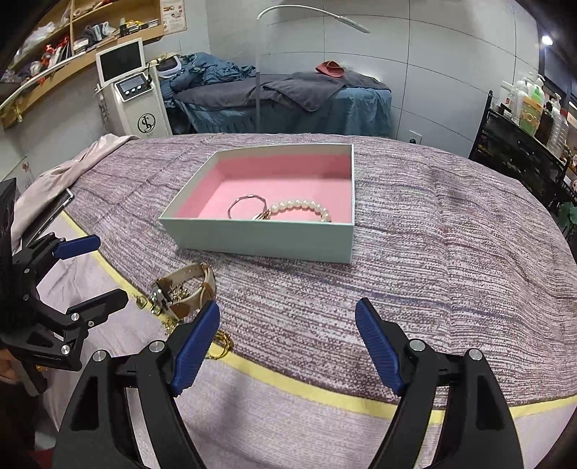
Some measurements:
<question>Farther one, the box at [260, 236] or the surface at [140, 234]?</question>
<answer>the surface at [140, 234]</answer>
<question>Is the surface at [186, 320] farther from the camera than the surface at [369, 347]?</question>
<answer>yes</answer>
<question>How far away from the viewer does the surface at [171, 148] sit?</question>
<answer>around 45.7 cm</answer>
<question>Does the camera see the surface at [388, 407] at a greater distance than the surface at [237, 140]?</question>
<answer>no</answer>
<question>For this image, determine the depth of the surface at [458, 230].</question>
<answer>around 19.2 cm</answer>
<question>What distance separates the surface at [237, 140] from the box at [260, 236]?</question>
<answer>around 34.5 cm</answer>
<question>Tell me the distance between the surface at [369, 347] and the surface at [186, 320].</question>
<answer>around 15.8 cm</answer>
